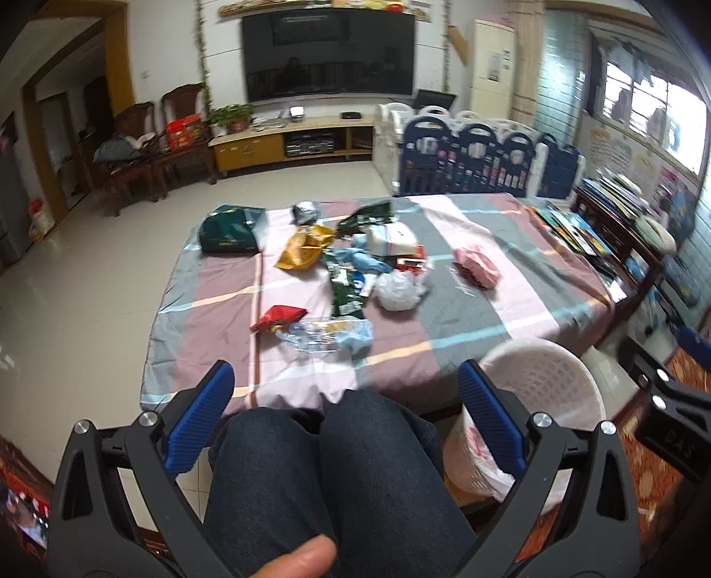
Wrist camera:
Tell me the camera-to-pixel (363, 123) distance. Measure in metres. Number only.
2.13
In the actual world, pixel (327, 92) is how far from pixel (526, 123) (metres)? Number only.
2.14
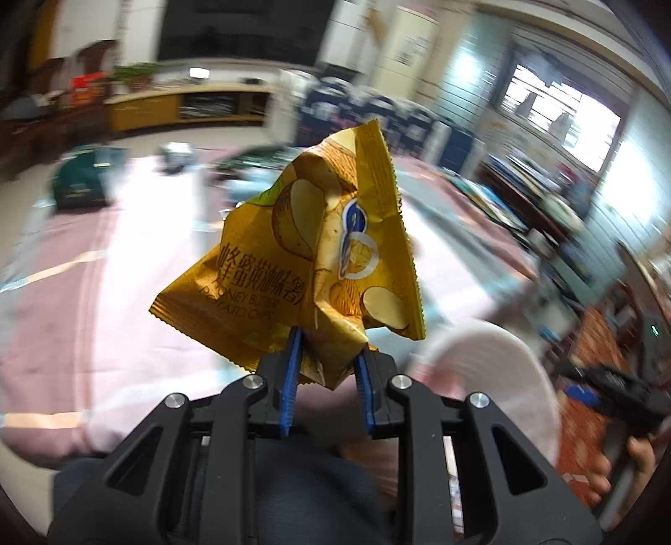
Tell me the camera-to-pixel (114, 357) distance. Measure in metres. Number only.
0.17
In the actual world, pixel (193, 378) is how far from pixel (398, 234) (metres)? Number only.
0.20
